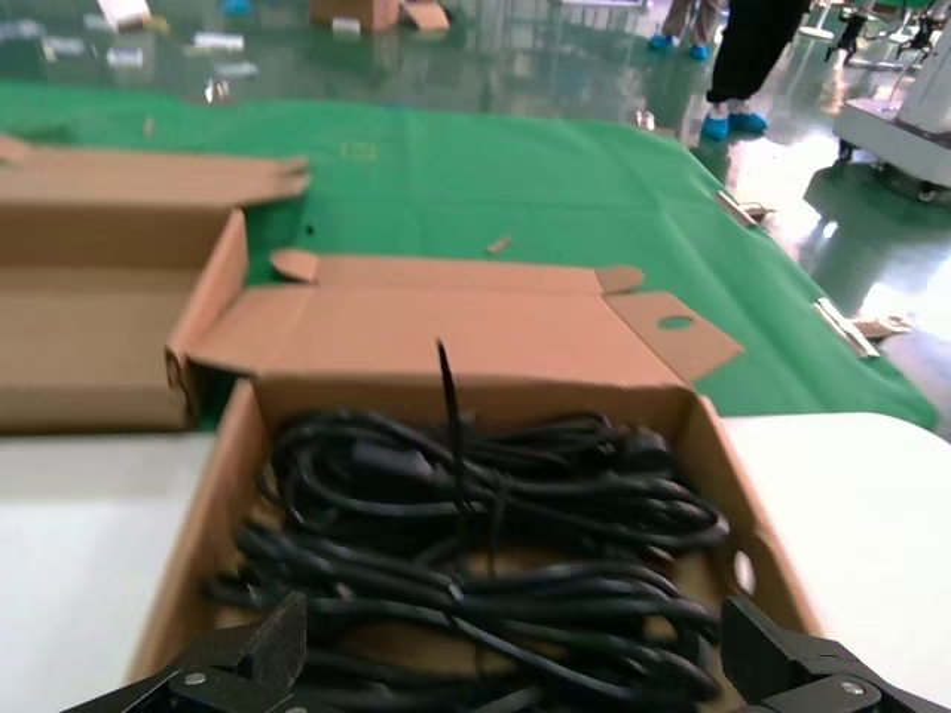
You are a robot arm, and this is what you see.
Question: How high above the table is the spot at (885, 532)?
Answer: It's 0.0 centimeters up.

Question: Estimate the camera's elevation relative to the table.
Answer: It's 26.4 centimeters up.

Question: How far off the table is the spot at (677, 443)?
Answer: Its height is 1.8 centimeters.

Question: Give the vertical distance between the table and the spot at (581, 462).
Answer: Its height is 3.1 centimeters.

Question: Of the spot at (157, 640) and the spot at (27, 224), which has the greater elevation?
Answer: It's the spot at (157, 640).

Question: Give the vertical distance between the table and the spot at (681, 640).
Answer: It's 4.4 centimeters up.

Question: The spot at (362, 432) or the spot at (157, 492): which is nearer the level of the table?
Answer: The spot at (157, 492) is lower.

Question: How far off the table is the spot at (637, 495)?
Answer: Its height is 6.0 centimeters.

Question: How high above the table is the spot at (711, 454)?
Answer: Its height is 4.2 centimeters.

